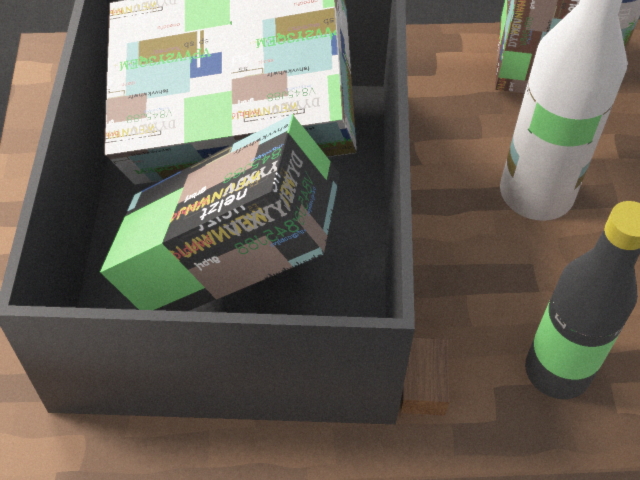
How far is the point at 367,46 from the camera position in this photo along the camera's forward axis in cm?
97.9

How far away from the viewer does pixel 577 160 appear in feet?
2.820

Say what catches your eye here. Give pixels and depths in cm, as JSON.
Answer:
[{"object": "bottle", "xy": [587, 309], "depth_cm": 70.9}]

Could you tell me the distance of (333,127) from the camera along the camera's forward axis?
76.6 centimetres

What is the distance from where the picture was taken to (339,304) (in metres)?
0.873

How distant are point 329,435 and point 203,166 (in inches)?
9.91

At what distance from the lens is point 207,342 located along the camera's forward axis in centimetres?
69.7

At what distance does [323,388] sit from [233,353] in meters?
0.088

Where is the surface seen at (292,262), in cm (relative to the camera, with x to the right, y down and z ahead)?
(-2.1, 1.7, 71.1)

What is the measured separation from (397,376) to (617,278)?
0.594 ft

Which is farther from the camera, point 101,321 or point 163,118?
point 163,118

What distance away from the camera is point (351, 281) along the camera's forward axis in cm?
88.8

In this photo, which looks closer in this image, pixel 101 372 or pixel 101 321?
pixel 101 321

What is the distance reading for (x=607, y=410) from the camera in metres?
0.820

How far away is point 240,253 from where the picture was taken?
0.712m

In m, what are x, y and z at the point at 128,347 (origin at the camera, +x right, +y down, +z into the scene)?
(-0.144, 0.081, 0.707)

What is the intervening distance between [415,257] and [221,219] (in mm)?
273

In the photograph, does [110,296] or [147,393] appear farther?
[110,296]
